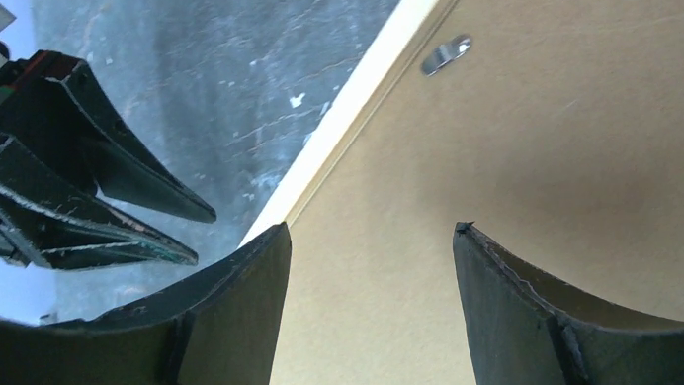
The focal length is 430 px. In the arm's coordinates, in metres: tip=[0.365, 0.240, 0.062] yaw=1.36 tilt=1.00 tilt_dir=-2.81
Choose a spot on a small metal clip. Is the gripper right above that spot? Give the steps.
Small metal clip: at (452, 49)
Spot straight below the gripper: (435, 217)
Offset right in the image ≈ 0.007 m
Offset up in the image ≈ 0.069 m
Image right, in the arm's axes = (cos(yaw), sin(yaw)) = (cos(1.36), sin(1.36)) = (0.209, 0.978)
Image up, in the arm's axes = (-sin(yaw), cos(yaw)) = (-0.978, 0.209)
Move = offset right × image right + offset up × image up = 0.007 × (0.209, 0.978) + 0.069 × (-0.978, 0.209) = (-0.066, 0.021) m
Goal = tip + move = (0.365, 0.240) + (-0.066, 0.021) = (0.299, 0.261) m
Distance to move = √((-0.066)² + 0.021²) = 0.069 m
Lined up (within 0.02 m)? 0.069 ≥ 0.02, so no
